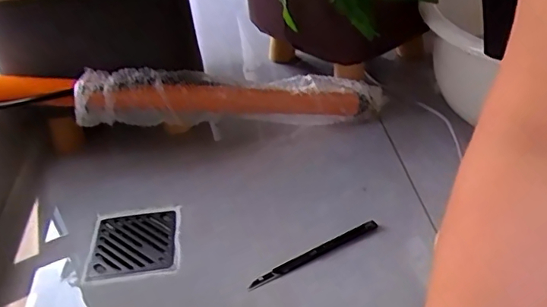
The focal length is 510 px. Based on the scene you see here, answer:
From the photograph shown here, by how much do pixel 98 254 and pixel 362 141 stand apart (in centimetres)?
37.9

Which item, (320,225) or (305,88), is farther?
(305,88)

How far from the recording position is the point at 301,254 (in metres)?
0.560

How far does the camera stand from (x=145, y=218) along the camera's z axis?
2.076ft

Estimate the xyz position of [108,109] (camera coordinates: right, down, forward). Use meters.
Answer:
(-0.206, -0.055, 0.636)

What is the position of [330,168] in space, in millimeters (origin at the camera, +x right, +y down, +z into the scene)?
(77, 20, 683)

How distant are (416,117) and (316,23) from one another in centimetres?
20.1

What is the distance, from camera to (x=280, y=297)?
0.526 metres

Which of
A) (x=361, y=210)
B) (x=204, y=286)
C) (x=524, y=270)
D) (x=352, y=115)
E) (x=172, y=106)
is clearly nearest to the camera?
(x=524, y=270)

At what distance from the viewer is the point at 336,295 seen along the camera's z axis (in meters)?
0.524

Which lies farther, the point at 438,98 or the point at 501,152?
the point at 438,98

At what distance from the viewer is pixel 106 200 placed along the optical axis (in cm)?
70.4

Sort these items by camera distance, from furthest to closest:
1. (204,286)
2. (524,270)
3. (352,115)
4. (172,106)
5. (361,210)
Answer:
(352,115) → (172,106) → (361,210) → (204,286) → (524,270)

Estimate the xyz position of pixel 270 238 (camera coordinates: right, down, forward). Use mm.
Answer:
(-4, 97, 580)

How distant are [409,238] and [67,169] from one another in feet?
1.600

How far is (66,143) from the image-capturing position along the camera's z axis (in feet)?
2.510

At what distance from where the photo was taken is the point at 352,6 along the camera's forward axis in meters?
0.654

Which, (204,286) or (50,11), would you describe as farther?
(50,11)

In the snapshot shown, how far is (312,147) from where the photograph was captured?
72.9 cm

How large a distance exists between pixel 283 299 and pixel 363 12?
0.360 metres

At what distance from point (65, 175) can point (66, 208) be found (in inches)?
2.70

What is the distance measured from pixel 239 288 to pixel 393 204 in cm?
20.4

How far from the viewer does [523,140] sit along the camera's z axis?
22.9 centimetres
